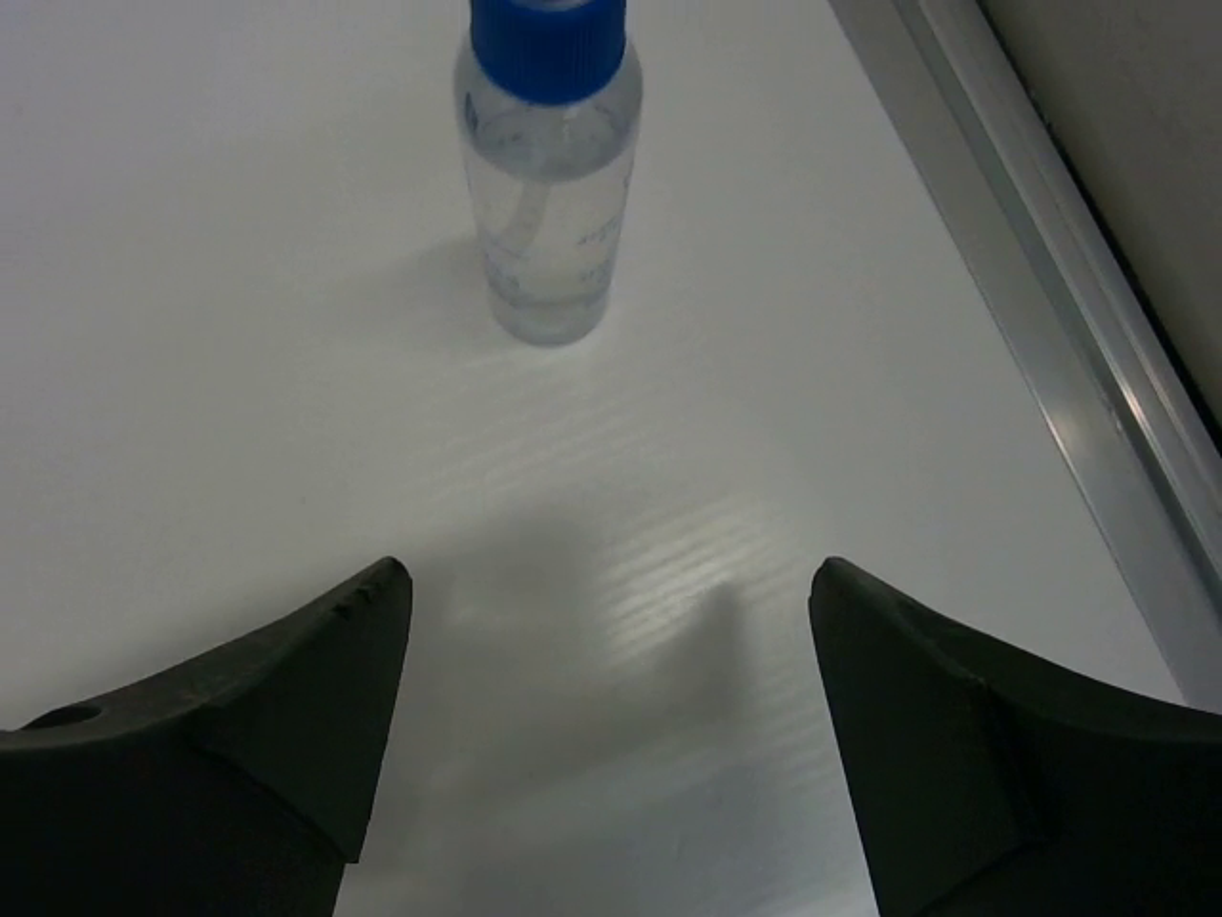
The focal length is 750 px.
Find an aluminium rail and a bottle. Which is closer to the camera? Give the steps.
Aluminium rail: pixel (1032, 249), depth ~ 21.9 cm
Bottle: pixel (548, 191), depth ~ 13.3 cm
Depths: 13.3 < 21.9
Answer: bottle
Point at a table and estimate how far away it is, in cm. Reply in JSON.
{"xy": [191, 344], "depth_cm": 18.8}
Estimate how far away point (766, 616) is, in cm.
18.8
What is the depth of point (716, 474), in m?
0.194
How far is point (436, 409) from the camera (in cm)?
19.0
